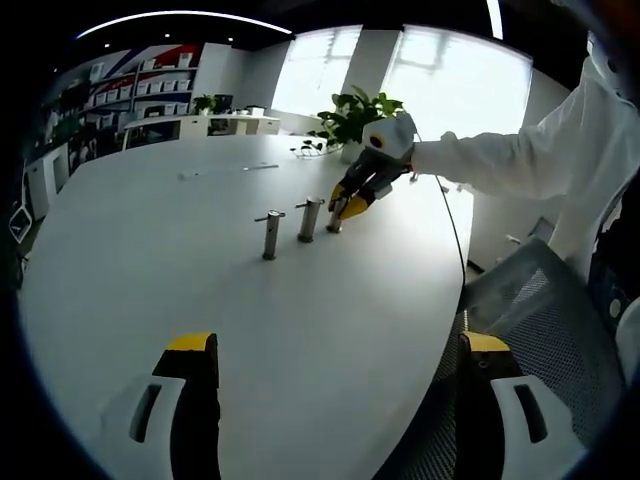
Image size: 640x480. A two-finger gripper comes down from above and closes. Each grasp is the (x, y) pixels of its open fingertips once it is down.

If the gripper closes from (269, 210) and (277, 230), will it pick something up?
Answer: No

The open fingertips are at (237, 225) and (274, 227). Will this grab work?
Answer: No

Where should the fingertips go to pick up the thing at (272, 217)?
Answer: [[252, 233], [291, 235]]

